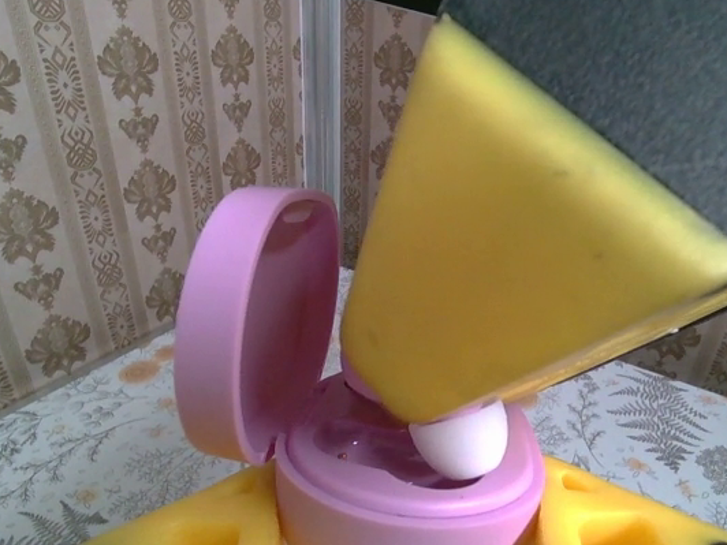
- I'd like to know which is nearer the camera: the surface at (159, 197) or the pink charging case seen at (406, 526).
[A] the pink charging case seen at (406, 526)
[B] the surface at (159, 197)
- [A]
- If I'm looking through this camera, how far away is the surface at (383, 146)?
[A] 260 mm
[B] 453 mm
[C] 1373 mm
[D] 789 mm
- [D]
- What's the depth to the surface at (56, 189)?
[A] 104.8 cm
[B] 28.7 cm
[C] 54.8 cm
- [C]
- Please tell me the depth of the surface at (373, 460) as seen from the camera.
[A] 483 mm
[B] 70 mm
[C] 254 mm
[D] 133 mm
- [B]
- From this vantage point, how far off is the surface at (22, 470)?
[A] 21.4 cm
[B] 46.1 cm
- [B]
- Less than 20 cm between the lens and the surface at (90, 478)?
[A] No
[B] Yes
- [A]
